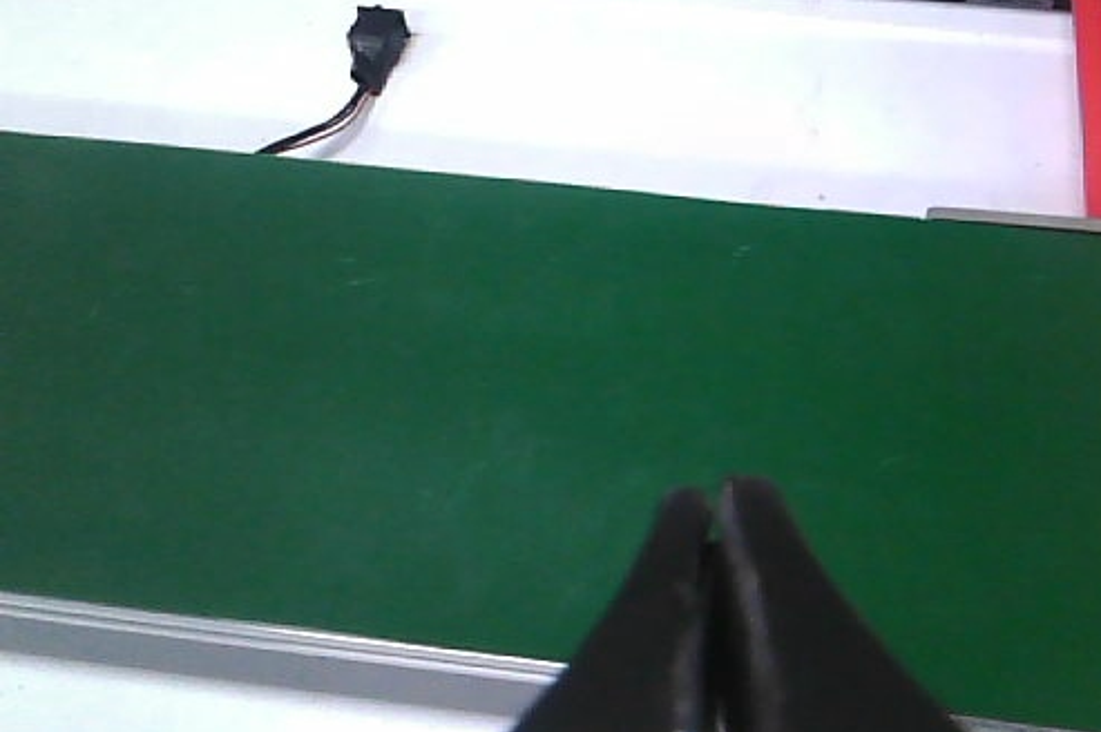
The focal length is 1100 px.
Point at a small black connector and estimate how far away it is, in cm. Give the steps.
Position in the image: (380, 34)
Endpoints: (359, 84), (389, 9)
Apparent span = √((389 - 359)² + (84 - 9)²) = 81 px
True span ≈ 3.6 cm
Depth = focal length · true span / apparent span = 1100 · 3.6 / 81 = 48.9 cm
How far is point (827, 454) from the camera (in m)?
0.304
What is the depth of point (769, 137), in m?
0.454
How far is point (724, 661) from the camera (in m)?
0.096
